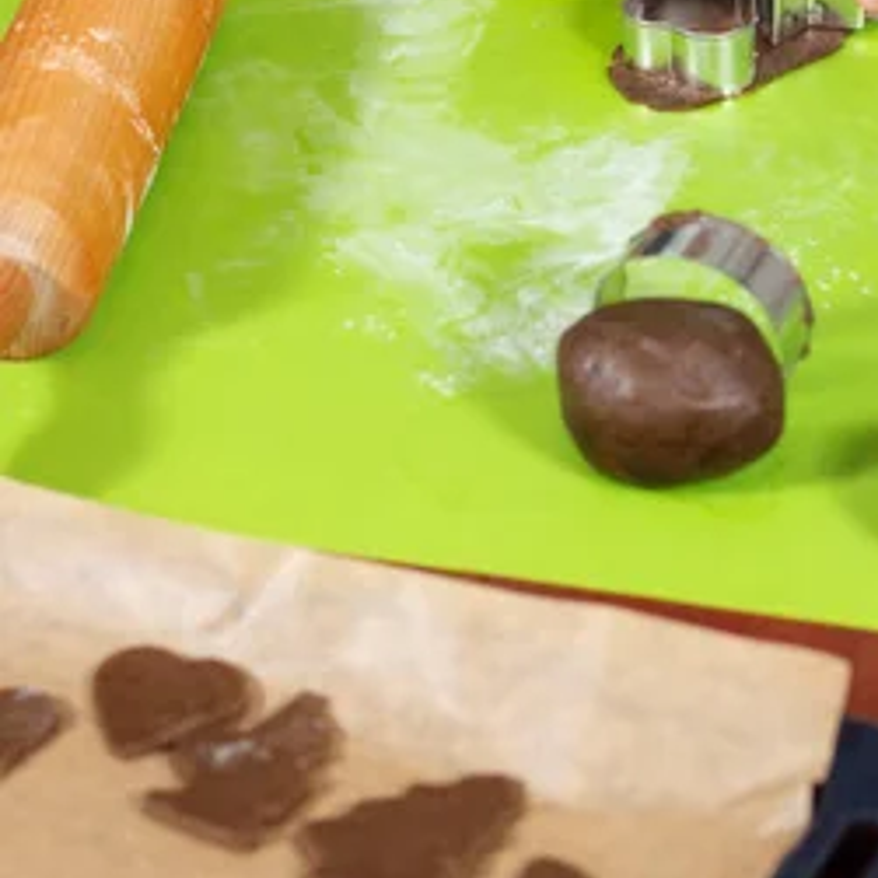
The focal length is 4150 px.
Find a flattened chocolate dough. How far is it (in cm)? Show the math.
Pixel: (701, 96)
Edges: (617, 92), (844, 43)
Span in pixels = sqrt((844 - 617)^2 + (92 - 43)^2) = 232 px
Physical span ≈ 8.0 cm
Depth = focal length * physical span / span in pixels = 4150 * 8.0 / 232 = 143.1 cm
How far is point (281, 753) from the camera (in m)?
1.10
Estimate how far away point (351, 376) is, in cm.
127.5
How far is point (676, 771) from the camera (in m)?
1.09
